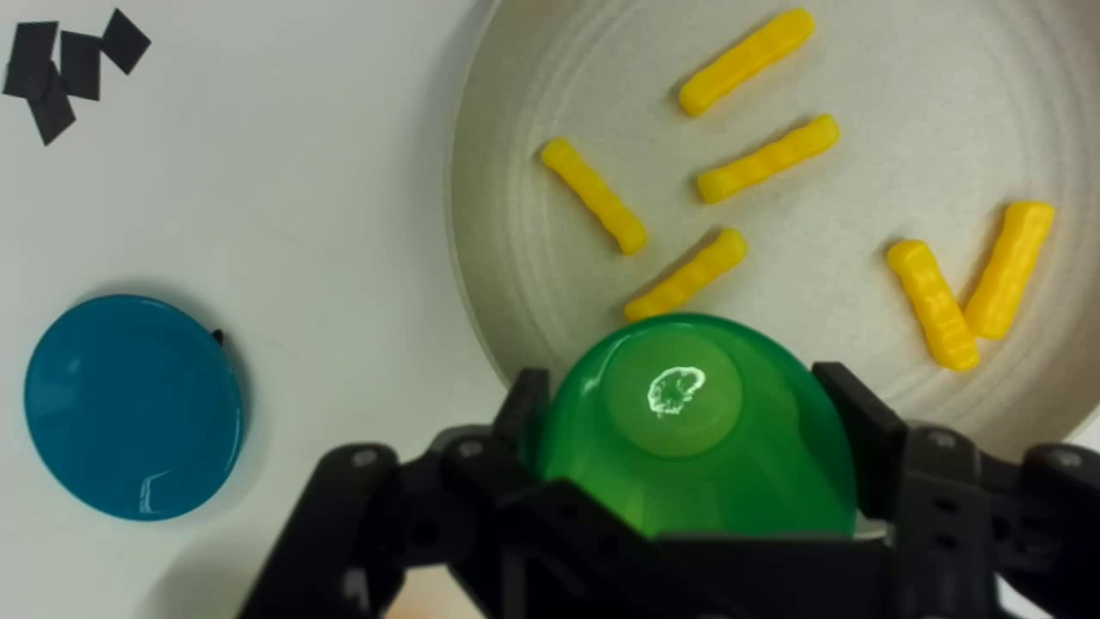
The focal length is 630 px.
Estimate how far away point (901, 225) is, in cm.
24.0
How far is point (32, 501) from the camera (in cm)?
28.9
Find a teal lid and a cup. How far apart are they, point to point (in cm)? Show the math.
Teal lid: at (134, 407), depth: about 27.4 cm
Cup: at (731, 481), depth: about 13.7 cm
Gap in the image plane: about 22.0 cm
Depth gap = 27.4 - 13.7 = 13.7 cm
Straight-line distance = sqrt(gap in the image plane^2 + depth gap^2) = sqrt(22.0^2 + 13.7^2) = 25.9 cm
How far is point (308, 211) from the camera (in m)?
0.263
